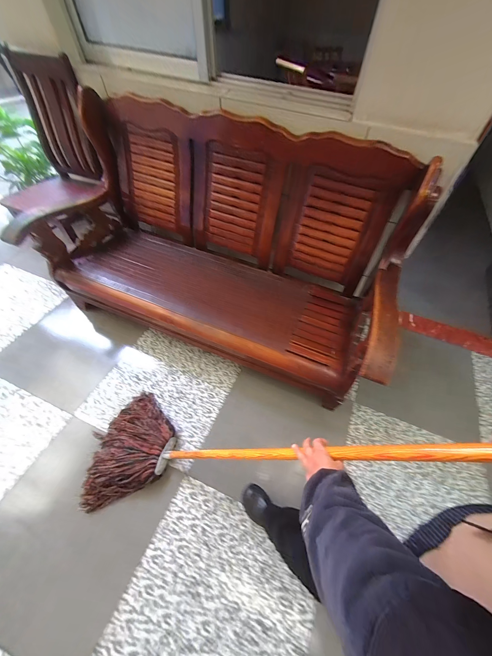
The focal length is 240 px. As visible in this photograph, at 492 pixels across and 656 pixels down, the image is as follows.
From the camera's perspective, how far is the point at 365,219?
101.5 cm

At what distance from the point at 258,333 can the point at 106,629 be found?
107.2 cm

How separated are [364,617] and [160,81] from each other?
174.8 centimetres

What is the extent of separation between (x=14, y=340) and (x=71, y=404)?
44.1cm

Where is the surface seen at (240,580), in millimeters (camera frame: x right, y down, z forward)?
(-15, 859, 794)

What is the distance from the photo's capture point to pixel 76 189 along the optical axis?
62.99 inches

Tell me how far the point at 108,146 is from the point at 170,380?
117.4 centimetres

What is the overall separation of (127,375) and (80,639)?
86.9cm

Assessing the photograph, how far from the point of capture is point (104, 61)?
3.856 feet

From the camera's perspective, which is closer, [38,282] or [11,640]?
[11,640]

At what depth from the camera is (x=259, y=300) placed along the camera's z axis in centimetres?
118.8

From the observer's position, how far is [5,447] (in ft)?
3.423

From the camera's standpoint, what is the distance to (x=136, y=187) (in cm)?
134.0

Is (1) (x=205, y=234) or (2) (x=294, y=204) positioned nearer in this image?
(2) (x=294, y=204)

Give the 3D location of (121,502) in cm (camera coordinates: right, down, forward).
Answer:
(-47.3, 67.5, 93.7)

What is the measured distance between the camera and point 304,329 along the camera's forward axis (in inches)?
42.60

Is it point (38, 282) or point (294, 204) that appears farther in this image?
point (38, 282)

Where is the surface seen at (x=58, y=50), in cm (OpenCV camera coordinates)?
(-78.7, -116.9, 111.2)

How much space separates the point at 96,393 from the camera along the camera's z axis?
1182 mm

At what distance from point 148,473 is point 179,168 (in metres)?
1.351

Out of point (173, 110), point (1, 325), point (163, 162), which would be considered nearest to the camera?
point (173, 110)

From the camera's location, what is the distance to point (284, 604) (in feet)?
2.481

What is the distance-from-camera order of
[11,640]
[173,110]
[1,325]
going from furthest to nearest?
[1,325]
[173,110]
[11,640]
